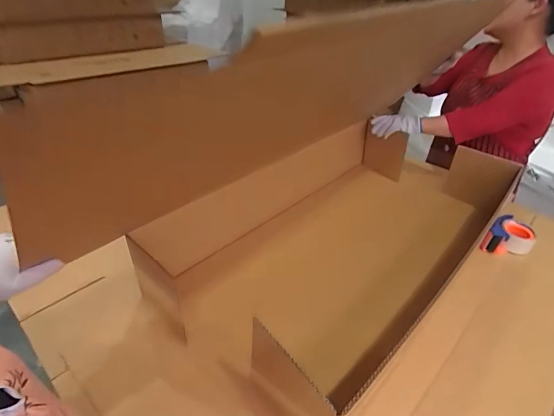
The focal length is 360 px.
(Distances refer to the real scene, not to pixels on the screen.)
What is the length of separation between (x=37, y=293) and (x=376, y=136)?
1013mm

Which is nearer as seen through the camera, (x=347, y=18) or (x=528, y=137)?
(x=347, y=18)

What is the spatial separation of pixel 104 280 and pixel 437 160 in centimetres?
116.4

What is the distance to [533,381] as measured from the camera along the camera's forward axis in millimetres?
624

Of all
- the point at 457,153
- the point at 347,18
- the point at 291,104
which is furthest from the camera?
the point at 457,153

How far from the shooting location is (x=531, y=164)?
1644 millimetres

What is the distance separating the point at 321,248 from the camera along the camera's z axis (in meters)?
0.939

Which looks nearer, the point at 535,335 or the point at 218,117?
the point at 218,117

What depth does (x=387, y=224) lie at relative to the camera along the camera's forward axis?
92.0 cm

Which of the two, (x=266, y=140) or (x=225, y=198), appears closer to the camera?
(x=266, y=140)

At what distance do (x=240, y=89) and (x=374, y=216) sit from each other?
0.572 meters

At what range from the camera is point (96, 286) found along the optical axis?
0.798 m

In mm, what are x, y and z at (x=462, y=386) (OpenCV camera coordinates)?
(311, 300, 600)

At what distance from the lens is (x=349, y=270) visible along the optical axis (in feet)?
3.118

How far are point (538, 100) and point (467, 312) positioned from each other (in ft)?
2.298

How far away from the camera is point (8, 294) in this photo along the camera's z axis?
1.523ft

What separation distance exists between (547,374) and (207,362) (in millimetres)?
604

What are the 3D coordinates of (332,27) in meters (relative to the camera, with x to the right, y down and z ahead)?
(0.056, -0.180, 0.356)

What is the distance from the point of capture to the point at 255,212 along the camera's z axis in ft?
2.679

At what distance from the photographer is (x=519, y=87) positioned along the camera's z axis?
1.022 m

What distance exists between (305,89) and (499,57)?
1002 mm

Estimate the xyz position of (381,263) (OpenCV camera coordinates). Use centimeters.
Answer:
(27.5, 14.6, 94.3)

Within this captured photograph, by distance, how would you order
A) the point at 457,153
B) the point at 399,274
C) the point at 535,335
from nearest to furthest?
1. the point at 535,335
2. the point at 399,274
3. the point at 457,153
